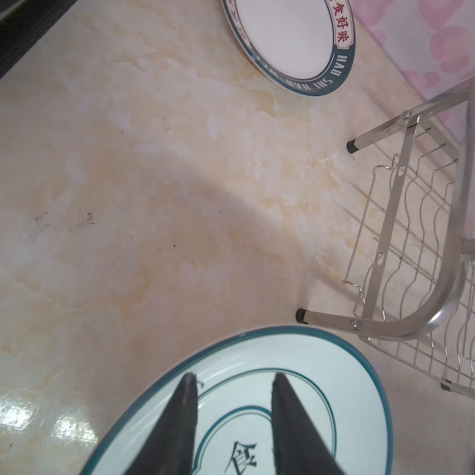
Relative to the dish rack at (418, 274), the gripper is on the left.
In the image, the sideways direction away from the black-ringed white plate at (296, 38) for the gripper is left.
Pushing the dish rack at (418, 274) to the navy-rimmed lettered plate at (331, 375) moves it, in depth from the camera, closer
the black-ringed white plate at (296, 38) is the destination; in depth from the camera, the navy-rimmed lettered plate at (331, 375) goes farther
the on-screen vertical direction for getting the black-ringed white plate at (296, 38) to the navy-rimmed lettered plate at (331, 375) is down
The navy-rimmed lettered plate at (331, 375), compared to the dish rack at (418, 274), appears on the left side in the image.
